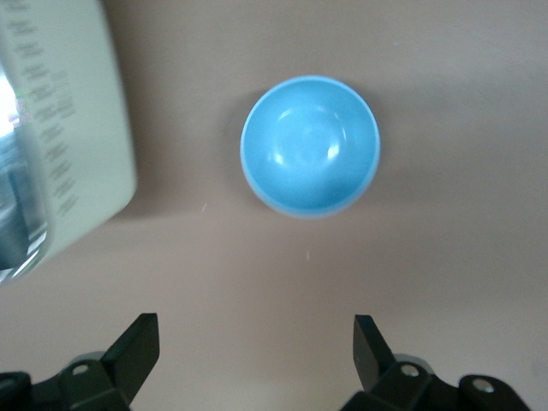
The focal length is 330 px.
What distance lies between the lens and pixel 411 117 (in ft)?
1.230

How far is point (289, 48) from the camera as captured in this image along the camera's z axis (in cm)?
35.6

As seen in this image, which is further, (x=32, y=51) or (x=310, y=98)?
(x=310, y=98)

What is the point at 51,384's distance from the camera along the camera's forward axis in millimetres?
104

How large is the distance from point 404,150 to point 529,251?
0.215 meters

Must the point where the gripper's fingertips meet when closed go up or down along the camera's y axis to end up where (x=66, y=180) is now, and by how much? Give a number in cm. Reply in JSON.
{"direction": "up", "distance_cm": 8.4}

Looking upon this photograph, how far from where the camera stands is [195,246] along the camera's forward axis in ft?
1.375

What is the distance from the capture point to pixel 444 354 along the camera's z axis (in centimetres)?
46.3

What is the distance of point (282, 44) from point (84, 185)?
0.243 meters

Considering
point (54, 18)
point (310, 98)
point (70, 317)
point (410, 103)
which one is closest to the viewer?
point (54, 18)

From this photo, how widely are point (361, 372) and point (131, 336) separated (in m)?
0.094

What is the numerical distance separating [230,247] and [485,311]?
1.151 ft

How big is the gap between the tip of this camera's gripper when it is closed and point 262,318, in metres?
0.296

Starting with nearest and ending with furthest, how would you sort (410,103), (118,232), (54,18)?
(54,18)
(410,103)
(118,232)

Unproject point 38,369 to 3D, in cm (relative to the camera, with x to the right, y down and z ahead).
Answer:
(-34.1, 23.0, 47.3)

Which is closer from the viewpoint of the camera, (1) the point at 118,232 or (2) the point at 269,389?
(1) the point at 118,232

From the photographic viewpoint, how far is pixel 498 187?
0.396m

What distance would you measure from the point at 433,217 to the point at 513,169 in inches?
4.15

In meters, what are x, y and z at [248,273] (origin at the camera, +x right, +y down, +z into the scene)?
(-0.036, 0.083, 0.429)

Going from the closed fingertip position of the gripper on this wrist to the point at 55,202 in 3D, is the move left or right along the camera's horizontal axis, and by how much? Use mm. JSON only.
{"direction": "left", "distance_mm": 146}

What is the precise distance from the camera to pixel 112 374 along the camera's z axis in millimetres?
115

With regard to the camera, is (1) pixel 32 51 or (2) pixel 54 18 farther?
(2) pixel 54 18

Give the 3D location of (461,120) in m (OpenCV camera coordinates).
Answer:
(0.210, -0.101, 0.375)

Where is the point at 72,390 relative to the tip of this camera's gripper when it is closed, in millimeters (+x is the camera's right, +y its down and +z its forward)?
(-50, -9, -67)

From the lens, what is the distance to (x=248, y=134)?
342 mm

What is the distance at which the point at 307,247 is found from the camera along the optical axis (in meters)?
0.419

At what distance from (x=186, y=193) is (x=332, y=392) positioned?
0.355 metres
